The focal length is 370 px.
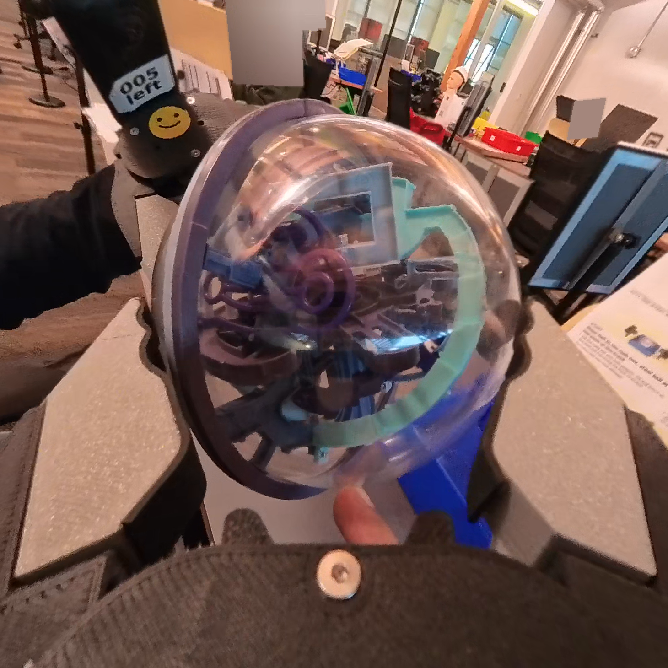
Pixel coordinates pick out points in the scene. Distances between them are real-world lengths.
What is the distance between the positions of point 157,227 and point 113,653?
208 millimetres

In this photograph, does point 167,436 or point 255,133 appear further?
point 255,133

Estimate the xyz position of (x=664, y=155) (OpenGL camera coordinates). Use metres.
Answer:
(0.614, 0.333, -0.664)

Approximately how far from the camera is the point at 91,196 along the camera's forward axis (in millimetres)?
311

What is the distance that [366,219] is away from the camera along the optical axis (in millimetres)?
119

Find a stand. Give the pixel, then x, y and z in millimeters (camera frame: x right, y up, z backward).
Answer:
[621,224], at (603, 233, -756)

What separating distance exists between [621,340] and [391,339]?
0.534 metres

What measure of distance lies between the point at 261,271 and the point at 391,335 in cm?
4.6

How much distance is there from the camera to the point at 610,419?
0.078m

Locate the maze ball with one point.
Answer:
(336,300)

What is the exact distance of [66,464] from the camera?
69mm

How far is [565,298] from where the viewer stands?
860 millimetres

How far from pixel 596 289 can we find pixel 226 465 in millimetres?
1023

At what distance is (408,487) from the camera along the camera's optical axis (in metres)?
0.460

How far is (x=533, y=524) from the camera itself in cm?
6.2

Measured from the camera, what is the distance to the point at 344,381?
0.120m

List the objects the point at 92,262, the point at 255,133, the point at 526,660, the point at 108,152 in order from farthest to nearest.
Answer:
the point at 108,152 → the point at 92,262 → the point at 255,133 → the point at 526,660

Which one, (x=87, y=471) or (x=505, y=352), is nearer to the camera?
(x=87, y=471)

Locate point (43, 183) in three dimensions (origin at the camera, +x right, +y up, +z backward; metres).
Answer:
(-1.700, 0.891, -2.147)
